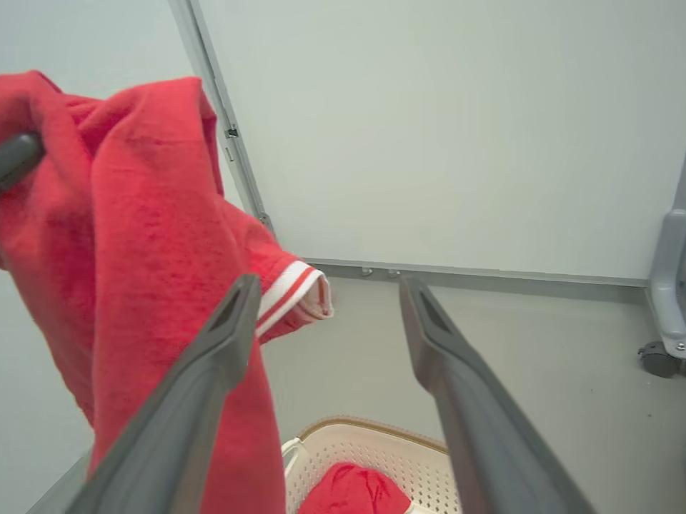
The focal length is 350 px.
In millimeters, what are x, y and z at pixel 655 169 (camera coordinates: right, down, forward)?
(557, -156, 647)

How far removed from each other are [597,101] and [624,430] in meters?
0.550

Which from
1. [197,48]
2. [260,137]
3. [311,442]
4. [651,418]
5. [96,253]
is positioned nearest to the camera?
[96,253]

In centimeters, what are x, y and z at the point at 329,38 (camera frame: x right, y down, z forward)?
(-2.8, -46.4, 73.5)

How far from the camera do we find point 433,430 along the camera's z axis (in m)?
0.631

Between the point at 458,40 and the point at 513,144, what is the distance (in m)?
0.225

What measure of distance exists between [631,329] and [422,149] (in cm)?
56.5

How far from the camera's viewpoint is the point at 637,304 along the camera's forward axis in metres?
0.790

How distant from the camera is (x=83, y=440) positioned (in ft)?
1.975

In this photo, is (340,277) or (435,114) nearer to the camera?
(435,114)

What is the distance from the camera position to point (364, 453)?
52.5 centimetres

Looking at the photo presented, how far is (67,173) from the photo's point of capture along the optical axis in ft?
0.407

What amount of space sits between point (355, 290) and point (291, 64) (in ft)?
2.020

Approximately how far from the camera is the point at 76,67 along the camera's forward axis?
1.830ft

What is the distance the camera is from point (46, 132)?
12.5 cm

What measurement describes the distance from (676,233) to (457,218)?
39.1cm

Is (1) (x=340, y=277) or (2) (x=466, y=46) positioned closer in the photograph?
(2) (x=466, y=46)

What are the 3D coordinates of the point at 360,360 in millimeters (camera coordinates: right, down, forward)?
(39, 237, 805)

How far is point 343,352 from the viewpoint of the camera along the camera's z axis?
0.839 meters

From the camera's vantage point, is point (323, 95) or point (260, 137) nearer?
point (323, 95)

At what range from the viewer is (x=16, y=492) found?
1.714 ft

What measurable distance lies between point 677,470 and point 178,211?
0.738m

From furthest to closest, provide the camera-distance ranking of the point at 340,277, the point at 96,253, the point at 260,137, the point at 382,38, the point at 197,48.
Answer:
the point at 340,277 → the point at 260,137 → the point at 197,48 → the point at 382,38 → the point at 96,253
